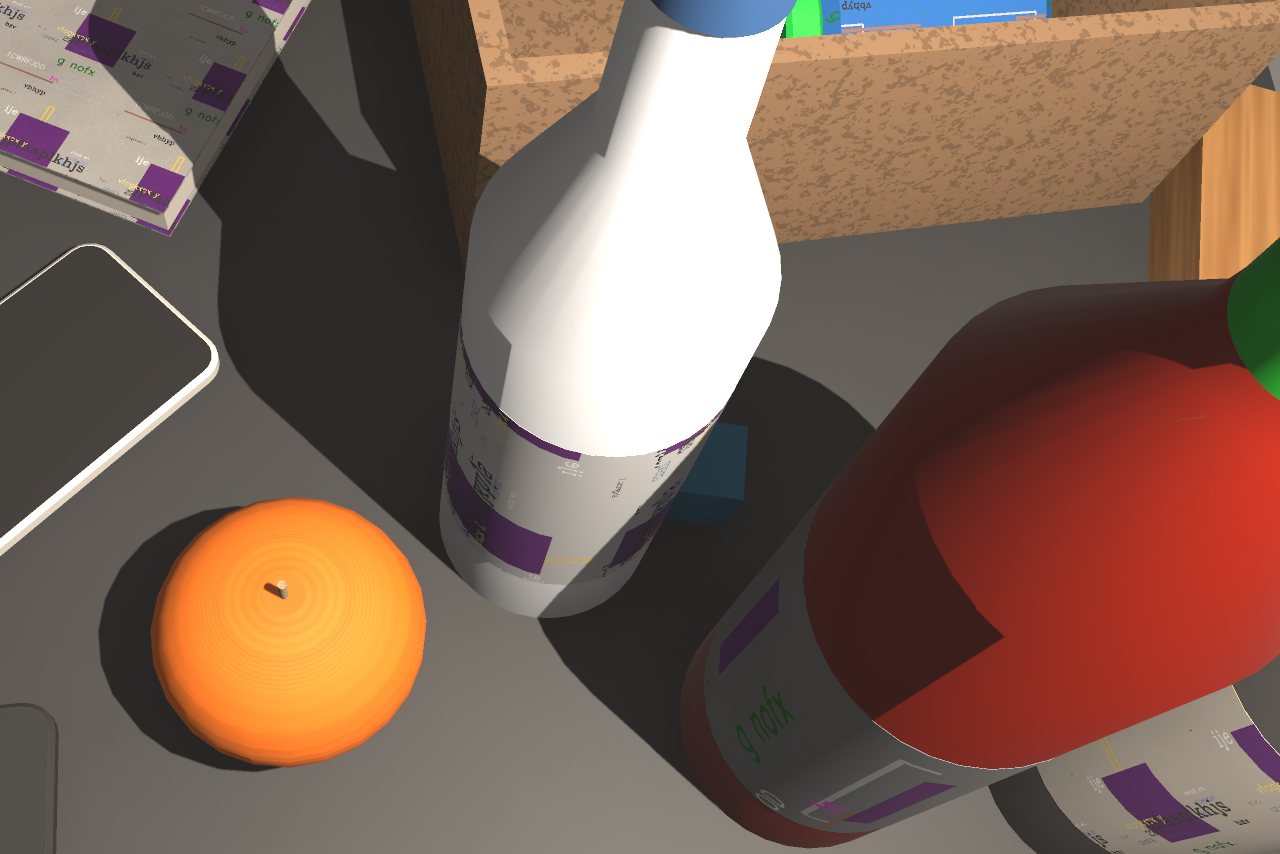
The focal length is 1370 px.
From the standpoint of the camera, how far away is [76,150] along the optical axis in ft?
1.660

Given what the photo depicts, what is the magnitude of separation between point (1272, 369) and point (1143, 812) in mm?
239

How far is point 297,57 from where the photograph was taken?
1.834 feet

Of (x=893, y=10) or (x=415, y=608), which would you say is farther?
(x=893, y=10)

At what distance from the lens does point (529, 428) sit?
1.132ft

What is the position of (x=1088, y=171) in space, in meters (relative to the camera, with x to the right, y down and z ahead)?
(0.184, -0.105, 0.566)

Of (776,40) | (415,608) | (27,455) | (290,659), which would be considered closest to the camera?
(776,40)

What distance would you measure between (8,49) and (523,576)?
0.286m

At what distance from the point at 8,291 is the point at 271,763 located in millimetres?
209

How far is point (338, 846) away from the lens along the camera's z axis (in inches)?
17.37

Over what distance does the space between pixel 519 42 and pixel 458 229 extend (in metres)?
0.099

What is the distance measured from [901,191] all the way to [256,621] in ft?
0.991

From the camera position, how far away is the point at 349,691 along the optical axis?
1.307 ft

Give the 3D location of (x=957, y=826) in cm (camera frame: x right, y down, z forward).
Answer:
(11.0, 13.9, 47.8)

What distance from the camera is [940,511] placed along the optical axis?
26.1 centimetres

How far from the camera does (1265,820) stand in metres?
0.368

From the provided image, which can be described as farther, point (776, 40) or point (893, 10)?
point (893, 10)

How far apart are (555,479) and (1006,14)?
0.292 metres

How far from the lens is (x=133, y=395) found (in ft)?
1.579

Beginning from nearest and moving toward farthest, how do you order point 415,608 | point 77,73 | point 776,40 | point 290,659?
point 776,40, point 290,659, point 415,608, point 77,73

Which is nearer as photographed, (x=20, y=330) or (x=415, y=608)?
(x=415, y=608)

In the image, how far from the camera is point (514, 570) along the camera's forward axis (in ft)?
1.449

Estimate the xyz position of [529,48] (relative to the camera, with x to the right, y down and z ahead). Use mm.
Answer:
(-46, -159, 577)
